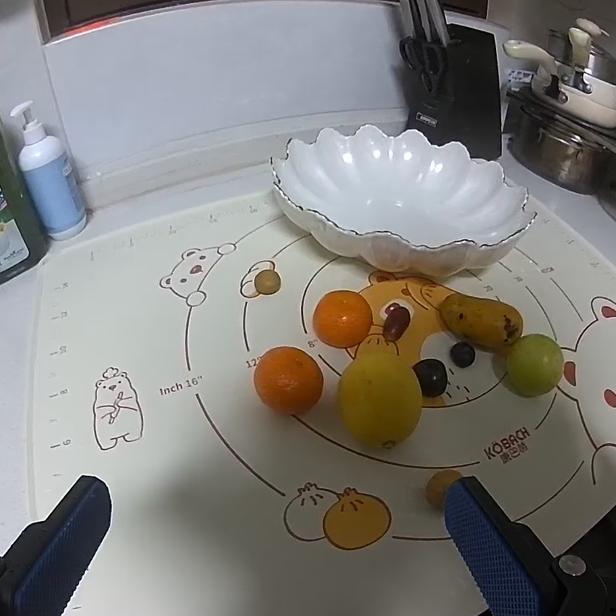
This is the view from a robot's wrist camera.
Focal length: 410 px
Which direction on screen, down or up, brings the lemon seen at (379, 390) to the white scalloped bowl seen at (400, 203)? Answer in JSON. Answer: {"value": "up"}
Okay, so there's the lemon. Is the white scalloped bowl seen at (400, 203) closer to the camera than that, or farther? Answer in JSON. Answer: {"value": "farther"}
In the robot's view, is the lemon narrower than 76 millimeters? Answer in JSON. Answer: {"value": true}
